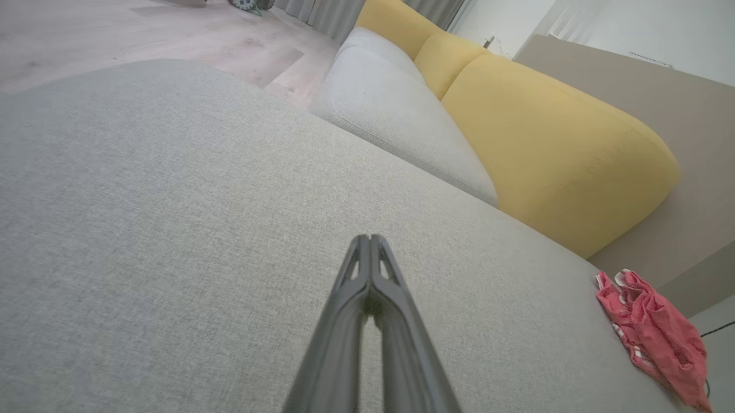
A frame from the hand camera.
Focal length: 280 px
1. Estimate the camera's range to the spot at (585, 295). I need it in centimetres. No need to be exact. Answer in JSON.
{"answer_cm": 46}
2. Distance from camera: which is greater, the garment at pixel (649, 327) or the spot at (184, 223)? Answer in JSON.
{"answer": "garment at pixel (649, 327)"}
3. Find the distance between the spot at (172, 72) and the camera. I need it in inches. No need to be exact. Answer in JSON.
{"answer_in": 14}
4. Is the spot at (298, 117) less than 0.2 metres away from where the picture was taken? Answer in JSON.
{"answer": false}
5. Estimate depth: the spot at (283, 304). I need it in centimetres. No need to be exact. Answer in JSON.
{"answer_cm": 20}
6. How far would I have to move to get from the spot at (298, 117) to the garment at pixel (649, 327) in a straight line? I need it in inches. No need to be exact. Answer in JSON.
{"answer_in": 24}
